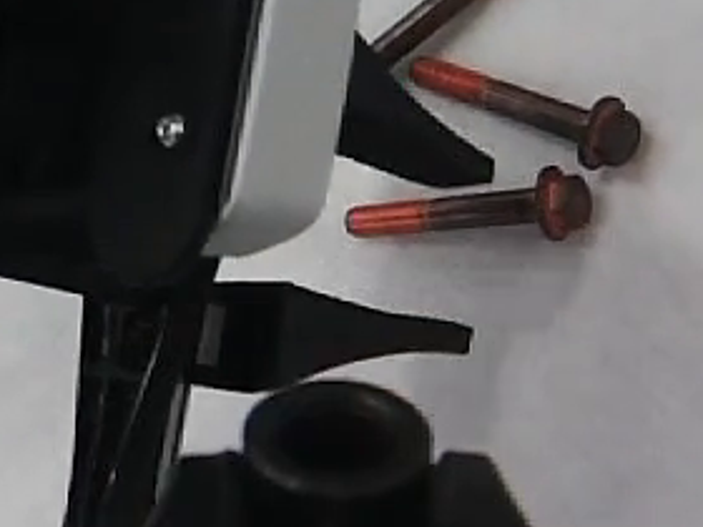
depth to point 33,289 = 44cm
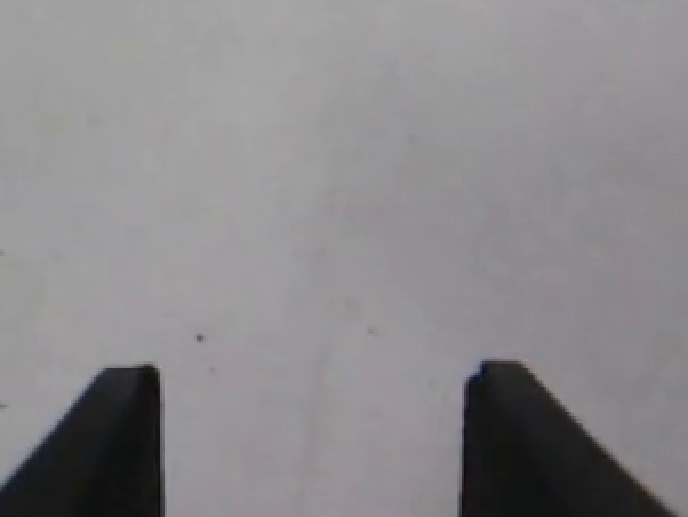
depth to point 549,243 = 18cm
